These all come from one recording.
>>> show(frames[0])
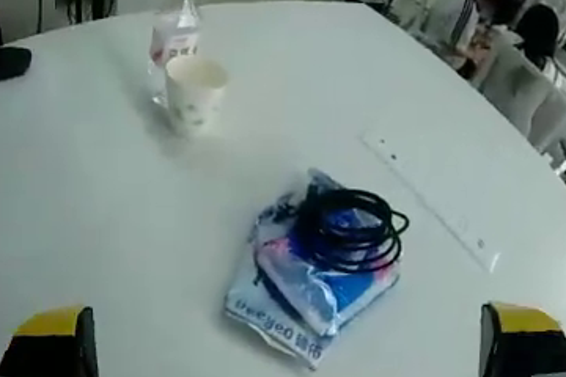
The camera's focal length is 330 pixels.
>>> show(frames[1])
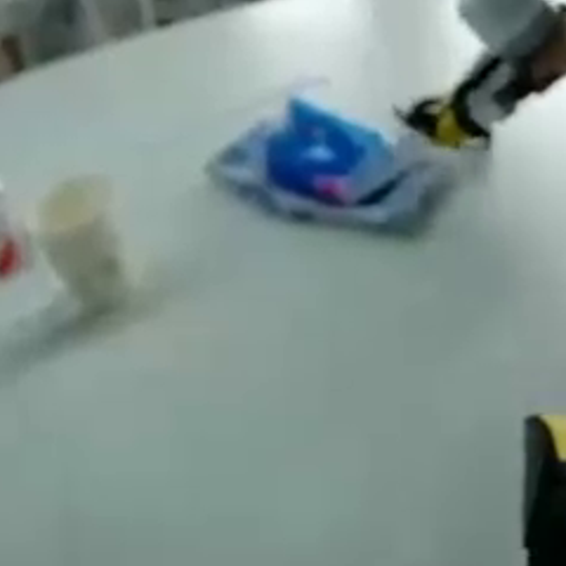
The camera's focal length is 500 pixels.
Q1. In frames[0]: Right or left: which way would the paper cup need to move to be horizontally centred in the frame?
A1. right

